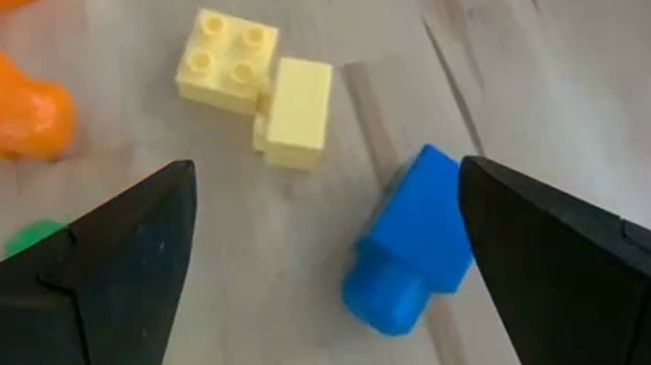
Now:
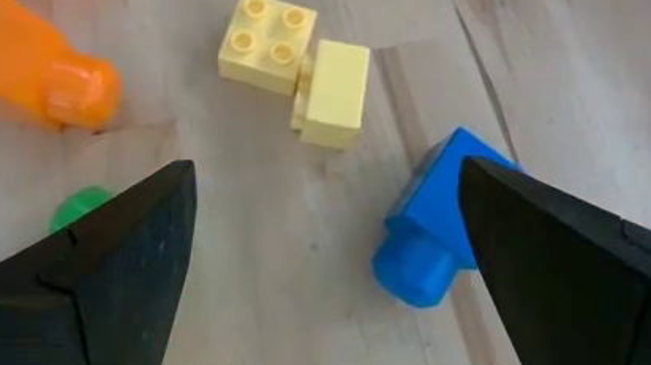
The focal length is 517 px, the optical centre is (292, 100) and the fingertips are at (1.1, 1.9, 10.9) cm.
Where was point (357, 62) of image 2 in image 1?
[320, 79]
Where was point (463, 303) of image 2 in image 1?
[439, 329]
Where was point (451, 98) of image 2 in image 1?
[421, 113]
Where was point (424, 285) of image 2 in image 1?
[395, 312]
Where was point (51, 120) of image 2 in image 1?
[0, 151]
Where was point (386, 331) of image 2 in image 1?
[358, 361]
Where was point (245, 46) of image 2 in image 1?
[203, 66]
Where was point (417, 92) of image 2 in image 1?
[386, 108]
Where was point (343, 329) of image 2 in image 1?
[313, 359]
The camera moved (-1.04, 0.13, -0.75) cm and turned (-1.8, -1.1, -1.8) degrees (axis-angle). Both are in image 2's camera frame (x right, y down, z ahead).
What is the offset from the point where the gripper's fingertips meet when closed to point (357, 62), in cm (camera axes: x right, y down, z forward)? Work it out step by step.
Match in image 1: (320, 79)
Lens distortion: small
With the camera's turn undone = (320, 79) rotated by (1.8, 1.1, 1.8) degrees = (331, 64)
Parallax in x = 331 - 357 = -26 px
Pixels from centre = 331 - 292 = 39 px
Depth = (focal length * move right - pixels from centre * move ahead) / parallax = (517 * (-1.04) - 39 * (-0.75)) / (-26) = (-537.68 - (-29.25)) / (-26) = -508.43 / (-26) = 19.6 cm
Right of the camera = (x - centre x) * depth / focal length = (357 - 292) * 19.6 / 517 = 2.5 cm
Down from the camera = (y - centre y) * depth / focal length = (62 - 100) * 19.6 / 517 = -1.4 cm
From the fingertips = (right, down, depth) - fingertips = (2.5, -1.4, 19.6) - (1.1, 1.9, 10.9) = (1.4, -3.3, 8.7) cm
Is that point where the fingertips would close? no
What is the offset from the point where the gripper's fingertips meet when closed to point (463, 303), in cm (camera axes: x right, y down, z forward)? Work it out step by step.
Match in image 1: (439, 329)
Lens distortion: small
With the camera's turn undone = (439, 329) rotated by (1.8, 1.1, 1.8) degrees = (441, 316)
Parallax in x = 441 - 463 = -22 px
Pixels from centre = 441 - 292 = 149 px
Depth = (focal length * move right - pixels from centre * move ahead) / parallax = (517 * (-1.04) - 149 * (-0.75)) / (-22) = (-537.68 - (-111.75)) / (-22) = -425.93 / (-22) = 19.4 cm
Right of the camera = (x - centre x) * depth / focal length = (463 - 292) * 19.4 / 517 = 6.4 cm
Down from the camera = (y - centre y) * depth / focal length = (303 - 100) * 19.4 / 517 = 7.6 cm
From the fingertips = (right, down, depth) - fingertips = (6.4, 7.6, 19.4) - (1.1, 1.9, 10.9) = (5.3, 5.7, 8.5) cm
Is that point where the fingertips would close? no
